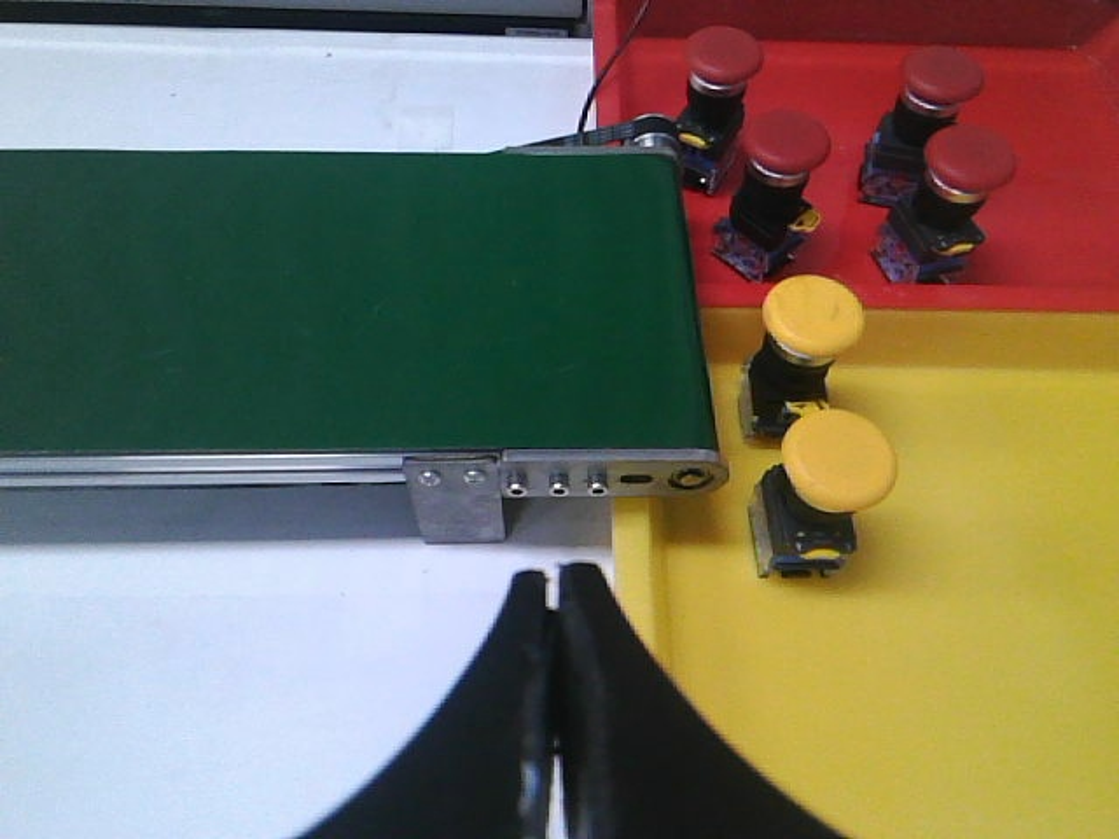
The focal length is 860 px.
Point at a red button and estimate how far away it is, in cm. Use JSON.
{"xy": [724, 53], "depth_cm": 40.8}
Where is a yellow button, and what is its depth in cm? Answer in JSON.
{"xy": [841, 462], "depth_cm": 28.7}
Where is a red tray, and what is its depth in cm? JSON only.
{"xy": [1046, 56], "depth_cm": 53.4}
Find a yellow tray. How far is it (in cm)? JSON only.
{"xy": [927, 691], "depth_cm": 32.3}
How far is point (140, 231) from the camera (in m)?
0.34
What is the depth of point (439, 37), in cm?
53.4
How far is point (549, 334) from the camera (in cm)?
32.5
